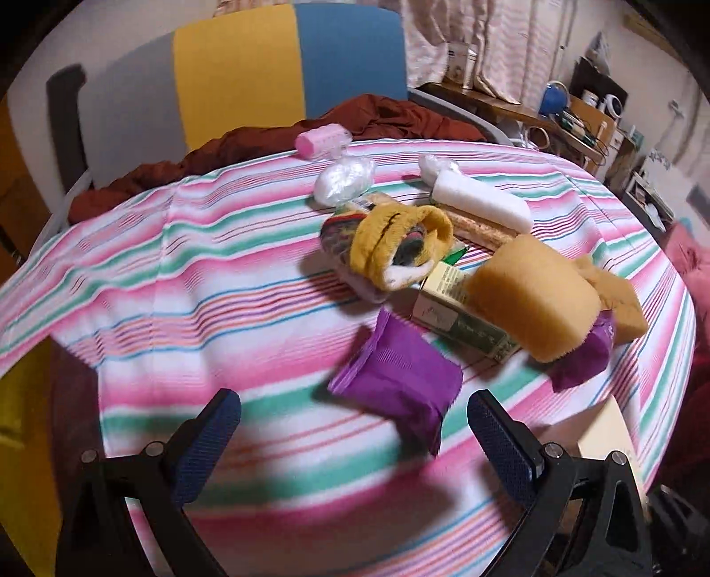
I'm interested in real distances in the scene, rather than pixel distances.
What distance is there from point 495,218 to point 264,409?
0.761 ft

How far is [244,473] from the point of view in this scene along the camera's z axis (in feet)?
0.381

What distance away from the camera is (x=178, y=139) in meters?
0.572

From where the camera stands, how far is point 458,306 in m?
0.149

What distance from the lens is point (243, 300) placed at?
0.574 ft

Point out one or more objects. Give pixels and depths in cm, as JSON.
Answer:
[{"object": "green-and-cream carton", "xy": [462, 319], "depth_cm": 15.4}, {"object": "white foam roll", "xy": [479, 204], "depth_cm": 20.8}, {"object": "pink case", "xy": [320, 140], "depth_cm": 28.6}, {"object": "tan sponge block", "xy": [533, 297], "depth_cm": 11.4}, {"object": "purple snack packet", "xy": [400, 381], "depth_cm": 12.0}]

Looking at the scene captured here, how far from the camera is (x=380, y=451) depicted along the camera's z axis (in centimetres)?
12.8

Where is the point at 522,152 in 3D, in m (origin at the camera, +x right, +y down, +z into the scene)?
(0.351, -0.326, 0.413)

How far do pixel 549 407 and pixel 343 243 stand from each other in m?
0.173

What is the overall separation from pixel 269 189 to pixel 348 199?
9.6 cm

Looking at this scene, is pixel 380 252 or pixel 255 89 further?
pixel 255 89

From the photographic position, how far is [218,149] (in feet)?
0.993

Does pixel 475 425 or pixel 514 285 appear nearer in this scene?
pixel 475 425

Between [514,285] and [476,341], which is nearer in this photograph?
[514,285]

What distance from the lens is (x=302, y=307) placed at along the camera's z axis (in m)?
0.177

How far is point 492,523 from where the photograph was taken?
100 millimetres

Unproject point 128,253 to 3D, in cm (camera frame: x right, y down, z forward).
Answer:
(-23.0, -5.9, 20.4)

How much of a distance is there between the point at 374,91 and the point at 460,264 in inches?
33.25
